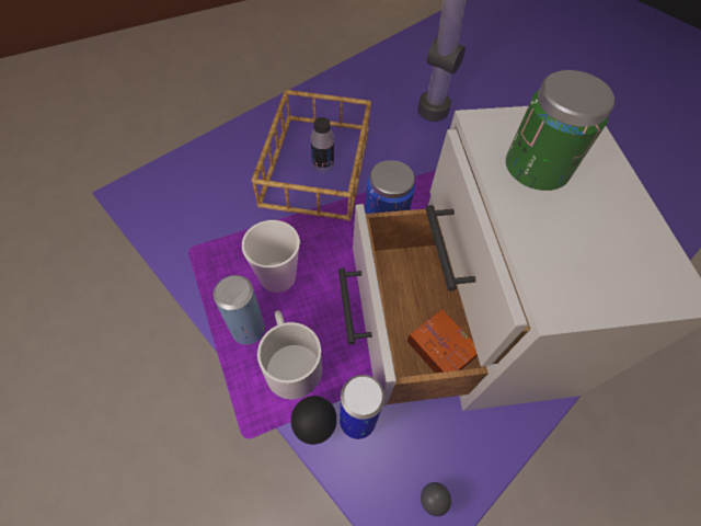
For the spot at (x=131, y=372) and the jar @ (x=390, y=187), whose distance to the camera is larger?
It's the spot at (x=131, y=372).
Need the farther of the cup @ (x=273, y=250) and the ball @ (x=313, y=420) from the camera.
the cup
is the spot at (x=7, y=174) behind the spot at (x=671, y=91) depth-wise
yes
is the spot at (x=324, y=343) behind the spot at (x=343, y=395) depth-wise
yes
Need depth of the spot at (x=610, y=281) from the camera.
44.4 cm from the camera.
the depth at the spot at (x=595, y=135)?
Approximately 43.5 cm.
